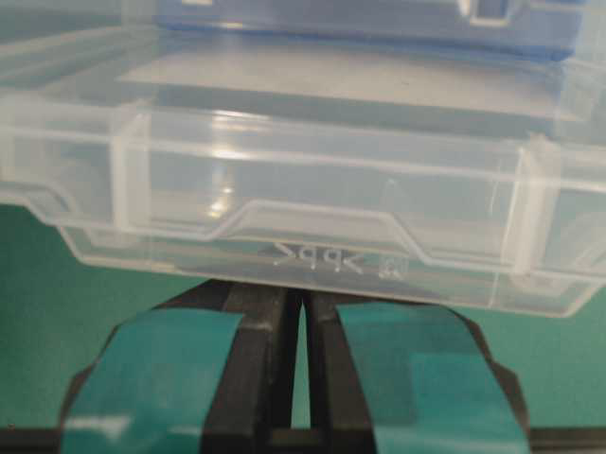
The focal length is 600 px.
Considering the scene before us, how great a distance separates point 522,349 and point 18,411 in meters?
0.27

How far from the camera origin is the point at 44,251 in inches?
11.76

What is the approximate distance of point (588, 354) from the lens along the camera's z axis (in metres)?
0.28

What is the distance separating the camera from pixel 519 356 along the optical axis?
0.28 metres

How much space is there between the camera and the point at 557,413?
0.29 meters

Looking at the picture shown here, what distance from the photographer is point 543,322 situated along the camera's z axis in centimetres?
27.8

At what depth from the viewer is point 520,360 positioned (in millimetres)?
286

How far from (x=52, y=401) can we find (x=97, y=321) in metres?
0.06

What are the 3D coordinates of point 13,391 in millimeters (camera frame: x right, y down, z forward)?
(-151, 91, 325)

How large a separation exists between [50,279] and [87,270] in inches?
0.82

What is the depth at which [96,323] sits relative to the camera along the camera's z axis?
30.9cm

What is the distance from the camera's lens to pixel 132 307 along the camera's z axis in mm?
303

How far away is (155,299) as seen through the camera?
0.30 meters

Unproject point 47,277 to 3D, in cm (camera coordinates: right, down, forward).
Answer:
(-12.3, 2.7, 30.3)

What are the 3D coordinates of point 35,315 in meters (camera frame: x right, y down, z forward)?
(-0.133, 0.048, 0.311)

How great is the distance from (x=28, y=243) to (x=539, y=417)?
0.874 ft

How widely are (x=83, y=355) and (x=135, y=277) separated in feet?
0.19
